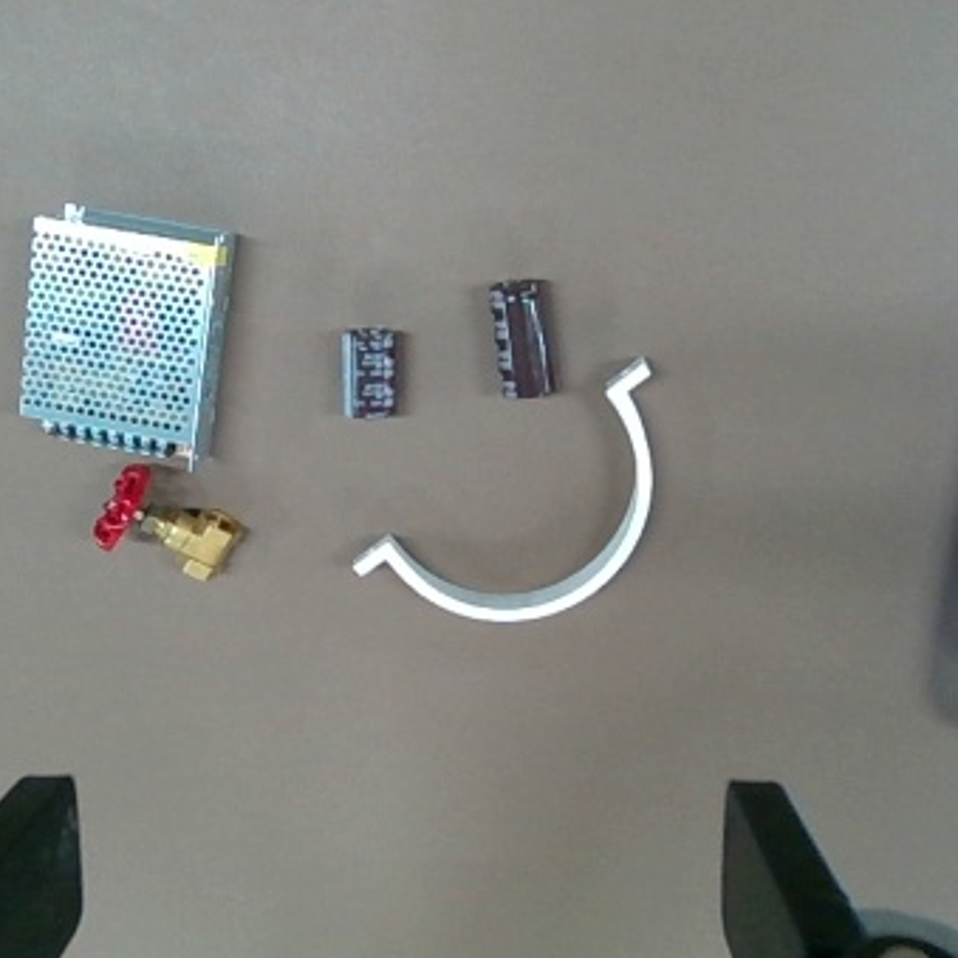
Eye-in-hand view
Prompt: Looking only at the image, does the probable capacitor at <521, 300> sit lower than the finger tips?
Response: no

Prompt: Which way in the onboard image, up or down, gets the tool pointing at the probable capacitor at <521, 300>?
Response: up

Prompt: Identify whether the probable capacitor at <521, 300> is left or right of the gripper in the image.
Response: right

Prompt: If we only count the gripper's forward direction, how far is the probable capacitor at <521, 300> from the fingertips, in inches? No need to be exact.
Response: 17

